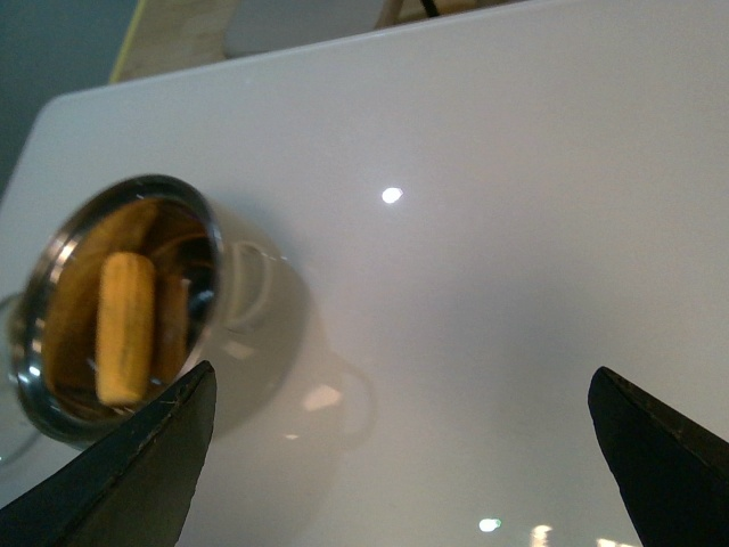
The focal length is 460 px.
Of the corn at 123,325 and the pot at 245,286, the camera is closer to the pot.
From where the picture was taken, the surface at 441,432 is about 38 centimetres away.
The range from the camera to the surface at 643,74 is 45 centimetres.
Looking at the surface at 406,42 and the surface at 598,150, the camera sits closer to the surface at 598,150.
In the depth comparison of the surface at 529,467 and the surface at 134,341, the closer one is the surface at 529,467.
The direct distance between the surface at 134,341 and the corn at 123,325 works out to 2 centimetres.
Relative to the camera, the surface at 599,150 sits at a depth of 44 centimetres.
